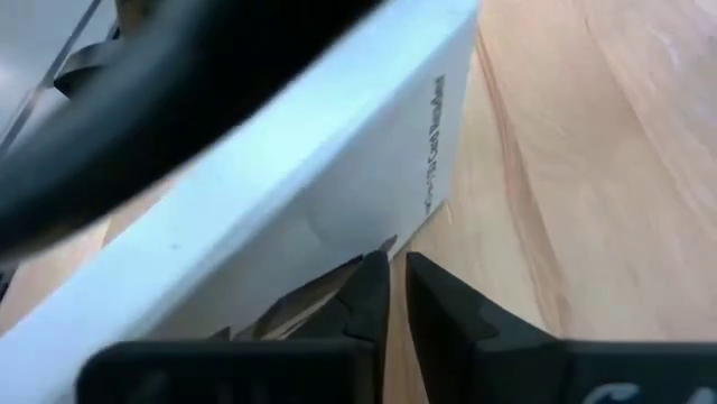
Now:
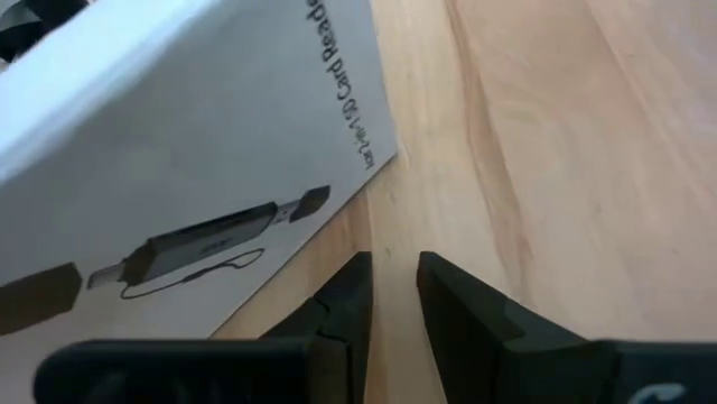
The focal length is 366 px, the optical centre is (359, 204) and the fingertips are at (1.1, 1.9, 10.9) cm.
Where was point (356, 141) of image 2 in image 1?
[426, 194]
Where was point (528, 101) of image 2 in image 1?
[564, 166]
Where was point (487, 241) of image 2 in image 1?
[526, 294]
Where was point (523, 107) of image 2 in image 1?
[559, 171]
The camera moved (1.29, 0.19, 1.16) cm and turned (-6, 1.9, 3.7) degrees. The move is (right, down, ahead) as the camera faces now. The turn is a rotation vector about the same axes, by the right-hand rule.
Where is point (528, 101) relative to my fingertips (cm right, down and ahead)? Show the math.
Match in image 1: (564, 166)
Lens distortion: small
With the camera's turn undone = (564, 166) rotated by (6, -1.9, -3.7) degrees = (548, 115)
Parallax in x = 548 − 528 = 20 px
Pixels from centre = 548 − 359 = 189 px
Depth = (focal length × move right − pixels from centre × move ahead) ÷ parallax = (366 × 1.29 − 189 × 1.16) ÷ 20 = (472.14 − 219.24) ÷ 20 = 252.9 ÷ 20 = 12.6 cm
Right of the camera = (x − centre x) × depth ÷ focal length = (528 − 359) × 12.6 ÷ 366 = 5.8 cm
Down from the camera = (y − centre y) × depth ÷ focal length = (101 − 204) × 12.6 ÷ 366 = -3.5 cm
From the fingertips = (right, down, depth) − fingertips = (5.8, -3.5, 12.6) − (1.1, 1.9, 10.9) = (4.7, -5.4, 1.7) cm
Between the fingers? no
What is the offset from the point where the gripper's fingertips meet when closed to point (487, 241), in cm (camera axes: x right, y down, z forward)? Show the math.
Match in image 1: (526, 294)
Lens distortion: small
With the camera's turn undone = (526, 294) rotated by (6, -1.9, -3.7) degrees = (513, 243)
Parallax in x = 513 − 487 = 26 px
Pixels from centre = 513 − 359 = 154 px
Depth = (focal length × move right − pixels from centre × move ahead) ÷ parallax = (366 × 1.29 − 154 × 1.16) ÷ 26 = (472.14 − 178.64) ÷ 26 = 293.5 ÷ 26 = 11.3 cm
Right of the camera = (x − centre x) × depth ÷ focal length = (487 − 359) × 11.3 ÷ 366 = 4.0 cm
Down from the camera = (y − centre y) × depth ÷ focal length = (241 − 204) × 11.3 ÷ 366 = 1.1 cm
From the fingertips = (right, down, depth) − fingertips = (4.0, 1.1, 11.3) − (1.1, 1.9, 10.9) = (2.9, -0.8, 0.4) cm
Between the fingers? maybe
